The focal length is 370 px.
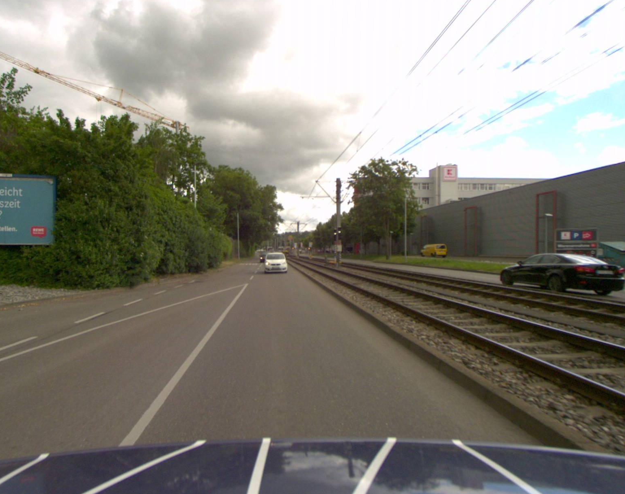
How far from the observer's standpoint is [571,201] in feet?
143

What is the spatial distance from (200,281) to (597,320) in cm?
1805

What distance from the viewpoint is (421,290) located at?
13609mm

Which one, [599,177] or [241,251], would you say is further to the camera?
[241,251]

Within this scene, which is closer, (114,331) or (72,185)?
(114,331)

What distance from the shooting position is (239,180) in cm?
6685

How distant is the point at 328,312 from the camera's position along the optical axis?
31.8ft

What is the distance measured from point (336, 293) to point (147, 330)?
251 inches

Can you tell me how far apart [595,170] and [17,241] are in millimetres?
48685

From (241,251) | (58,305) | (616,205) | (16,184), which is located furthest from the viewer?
(241,251)

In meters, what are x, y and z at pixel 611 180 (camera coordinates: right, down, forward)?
(27.94, -6.21, 39.31)

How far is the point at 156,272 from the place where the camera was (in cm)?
2012

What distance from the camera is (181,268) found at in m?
21.6

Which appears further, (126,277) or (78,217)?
(126,277)

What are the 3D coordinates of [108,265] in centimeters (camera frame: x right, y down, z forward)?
(-832, 77, 1405)

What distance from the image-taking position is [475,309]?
979cm

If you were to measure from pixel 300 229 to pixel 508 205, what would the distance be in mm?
37543

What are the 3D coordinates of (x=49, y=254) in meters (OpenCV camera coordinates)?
(-10.19, 0.29, 13.07)

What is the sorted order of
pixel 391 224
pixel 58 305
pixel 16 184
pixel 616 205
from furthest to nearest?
pixel 391 224, pixel 616 205, pixel 16 184, pixel 58 305

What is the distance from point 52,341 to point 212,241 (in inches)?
918

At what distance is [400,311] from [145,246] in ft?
37.1

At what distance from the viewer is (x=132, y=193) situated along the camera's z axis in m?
15.5

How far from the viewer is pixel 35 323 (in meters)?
8.40
